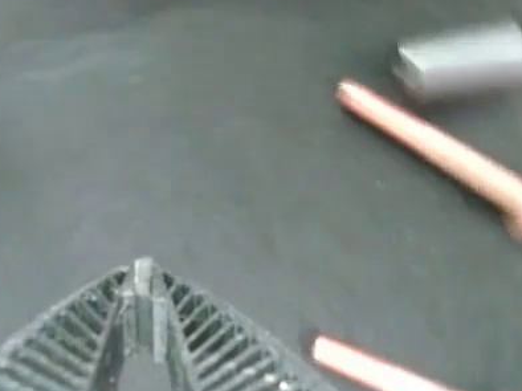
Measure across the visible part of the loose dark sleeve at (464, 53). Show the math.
True span ≈ 2.1 cm
Opposite edges: (460, 29), (472, 94)
Span in pixels = √((472 - 460)² + (94 - 29)²) = 66 px
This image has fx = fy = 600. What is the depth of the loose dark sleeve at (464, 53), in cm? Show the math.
Distance from the camera = focal length · true span / span in pixels = 600 · 2.1 / 66 = 19.1 cm
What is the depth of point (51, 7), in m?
0.203
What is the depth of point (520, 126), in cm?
19.2
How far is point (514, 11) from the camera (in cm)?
18.7
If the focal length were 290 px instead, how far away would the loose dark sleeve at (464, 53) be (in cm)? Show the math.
Distance from the camera = focal length · true span / span in pixels = 290 · 2.1 / 66 = 9.2 cm
